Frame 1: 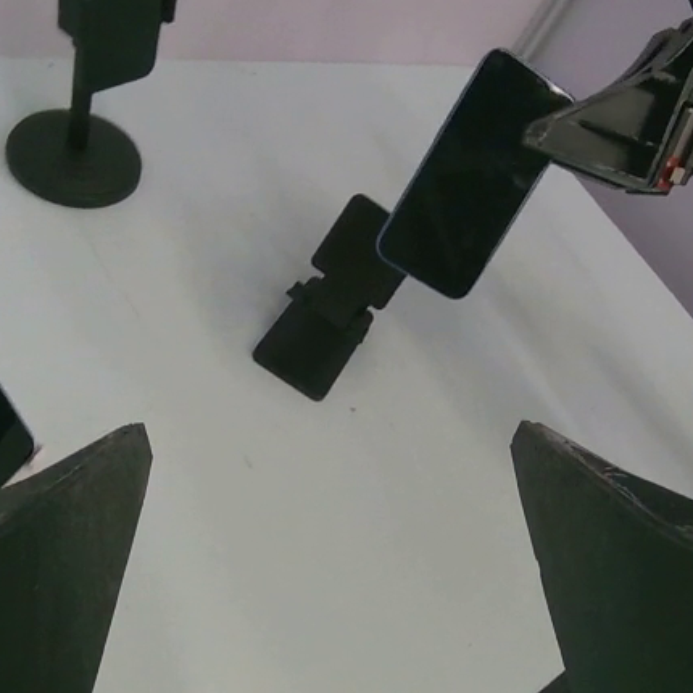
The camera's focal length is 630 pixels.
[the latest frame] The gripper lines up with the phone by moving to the right.
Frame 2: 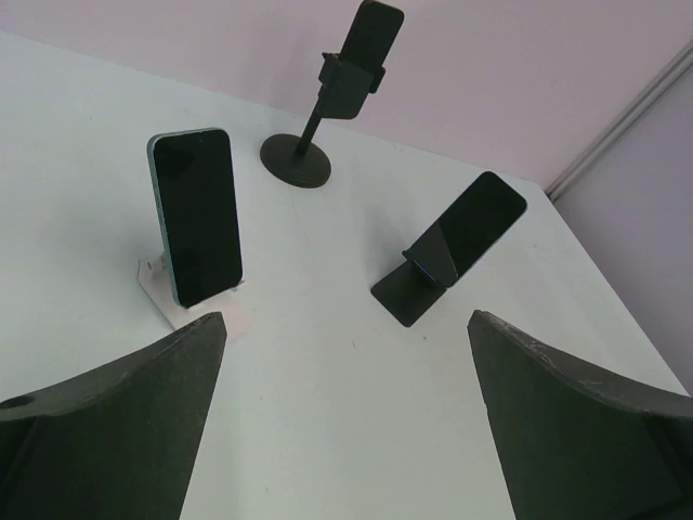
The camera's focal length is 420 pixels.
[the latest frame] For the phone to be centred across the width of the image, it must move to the right.
